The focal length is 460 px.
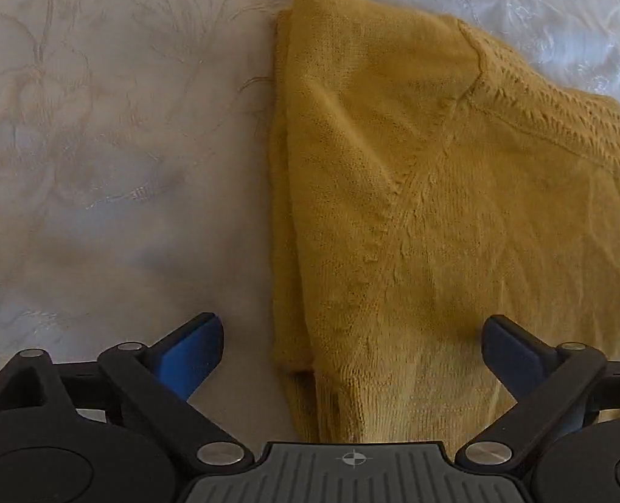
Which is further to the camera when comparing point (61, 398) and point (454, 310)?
point (454, 310)

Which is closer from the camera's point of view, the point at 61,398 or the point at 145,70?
the point at 61,398

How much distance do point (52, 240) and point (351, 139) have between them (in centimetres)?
10.6

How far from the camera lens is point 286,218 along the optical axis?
0.154 metres

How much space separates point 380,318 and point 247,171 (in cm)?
6.9

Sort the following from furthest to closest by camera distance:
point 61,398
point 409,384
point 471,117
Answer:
1. point 471,117
2. point 409,384
3. point 61,398

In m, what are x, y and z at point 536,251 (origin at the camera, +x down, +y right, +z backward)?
(0.001, 0.085, -0.154)

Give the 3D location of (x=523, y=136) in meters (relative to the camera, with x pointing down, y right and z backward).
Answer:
(-0.046, 0.087, -0.165)

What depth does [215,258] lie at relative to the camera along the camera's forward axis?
0.148m

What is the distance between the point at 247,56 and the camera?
0.547ft

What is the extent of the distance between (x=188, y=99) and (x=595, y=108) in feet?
0.647

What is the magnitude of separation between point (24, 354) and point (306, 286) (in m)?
0.086

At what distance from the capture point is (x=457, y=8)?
0.715 feet

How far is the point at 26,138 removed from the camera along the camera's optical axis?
130mm

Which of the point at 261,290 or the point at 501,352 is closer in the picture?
the point at 501,352

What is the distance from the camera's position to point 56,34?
138 millimetres

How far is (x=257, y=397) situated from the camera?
5.67 inches

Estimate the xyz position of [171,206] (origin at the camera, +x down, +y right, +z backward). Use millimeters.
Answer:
(-15, -47, -146)

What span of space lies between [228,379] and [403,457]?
8.9 centimetres

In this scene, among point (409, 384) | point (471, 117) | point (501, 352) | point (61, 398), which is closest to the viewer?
point (61, 398)

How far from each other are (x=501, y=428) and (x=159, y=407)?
59mm

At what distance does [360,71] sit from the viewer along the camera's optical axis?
0.164 meters

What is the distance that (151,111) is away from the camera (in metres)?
0.149
